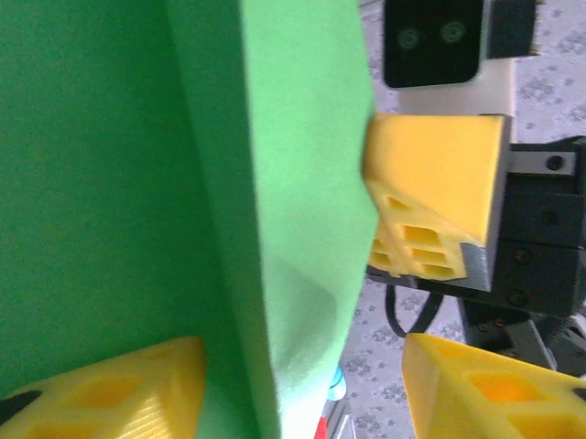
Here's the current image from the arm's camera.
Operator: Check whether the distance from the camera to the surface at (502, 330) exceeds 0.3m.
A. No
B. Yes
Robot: A. No
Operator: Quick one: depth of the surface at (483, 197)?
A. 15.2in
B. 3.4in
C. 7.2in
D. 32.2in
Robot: B. 3.4in
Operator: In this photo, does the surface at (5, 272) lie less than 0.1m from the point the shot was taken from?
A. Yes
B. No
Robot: A. Yes
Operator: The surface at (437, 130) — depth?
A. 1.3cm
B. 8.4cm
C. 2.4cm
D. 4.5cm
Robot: B. 8.4cm
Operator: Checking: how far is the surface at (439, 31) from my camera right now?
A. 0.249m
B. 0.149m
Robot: B. 0.149m
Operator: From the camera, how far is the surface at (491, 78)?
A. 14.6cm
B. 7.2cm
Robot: A. 14.6cm
